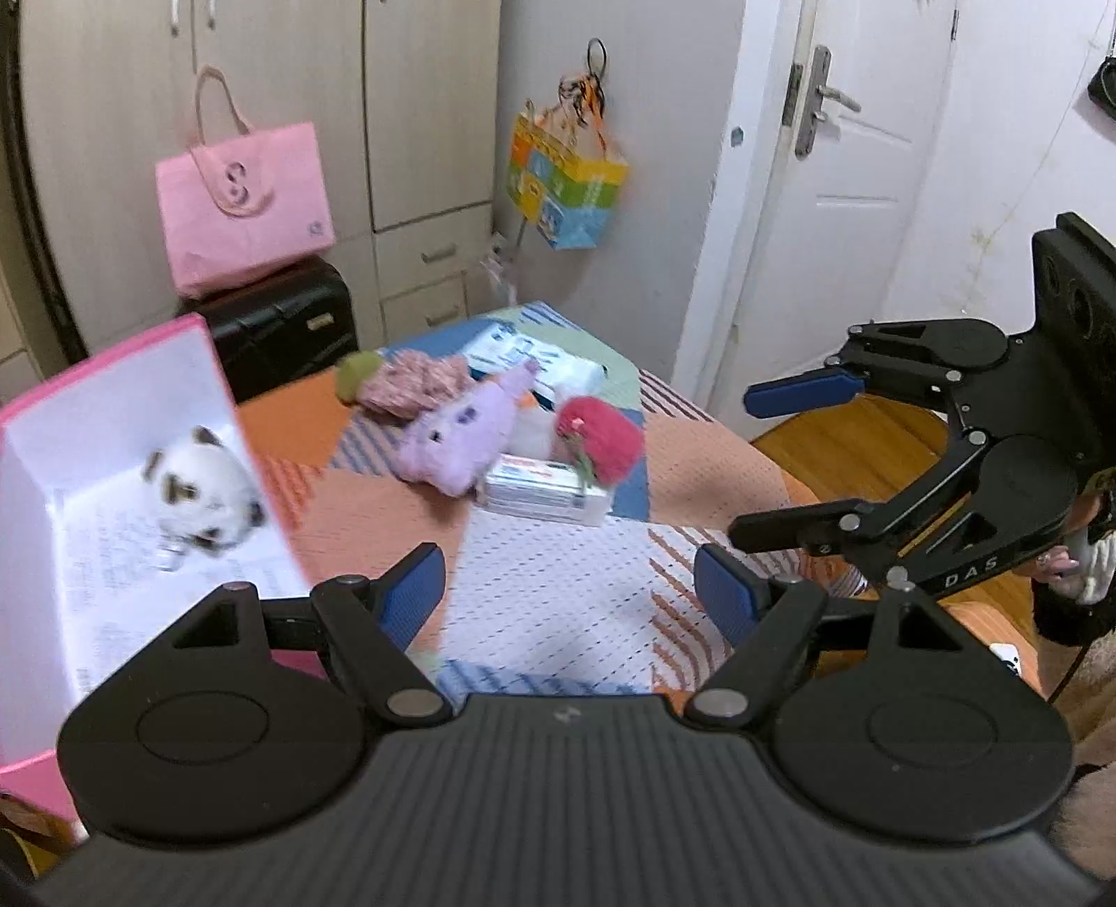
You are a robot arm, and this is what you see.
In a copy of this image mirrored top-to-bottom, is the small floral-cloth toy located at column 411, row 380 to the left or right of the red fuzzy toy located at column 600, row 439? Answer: Left
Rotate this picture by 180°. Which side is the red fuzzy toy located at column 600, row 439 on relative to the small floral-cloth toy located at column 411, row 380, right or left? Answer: Left
